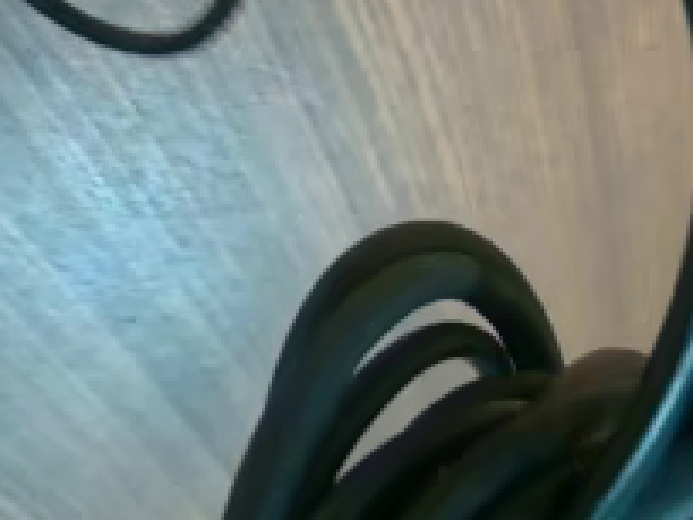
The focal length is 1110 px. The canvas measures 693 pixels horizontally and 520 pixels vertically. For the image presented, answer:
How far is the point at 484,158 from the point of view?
0.29 meters

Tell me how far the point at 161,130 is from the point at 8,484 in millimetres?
102

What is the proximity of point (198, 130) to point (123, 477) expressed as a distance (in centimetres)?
10.7

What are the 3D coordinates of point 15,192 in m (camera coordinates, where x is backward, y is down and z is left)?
(-0.218, -0.013, 0.066)

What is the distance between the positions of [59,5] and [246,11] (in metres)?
0.04

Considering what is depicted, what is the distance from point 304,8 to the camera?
0.753 feet

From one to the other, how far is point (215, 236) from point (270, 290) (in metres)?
0.03

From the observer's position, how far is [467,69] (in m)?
0.27

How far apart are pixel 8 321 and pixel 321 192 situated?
0.08 metres

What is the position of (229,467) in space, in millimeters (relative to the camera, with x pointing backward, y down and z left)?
(-313, 60, 34)

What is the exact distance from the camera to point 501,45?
0.876 ft

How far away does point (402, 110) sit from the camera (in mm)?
262

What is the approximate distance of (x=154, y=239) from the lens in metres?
0.24

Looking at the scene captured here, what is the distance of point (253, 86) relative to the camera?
0.23 metres

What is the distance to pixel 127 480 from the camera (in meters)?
0.29

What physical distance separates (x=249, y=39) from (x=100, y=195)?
0.04 m

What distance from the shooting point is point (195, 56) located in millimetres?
221

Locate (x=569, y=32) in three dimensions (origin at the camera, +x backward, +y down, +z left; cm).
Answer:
(-27.7, -5.3, -5.2)
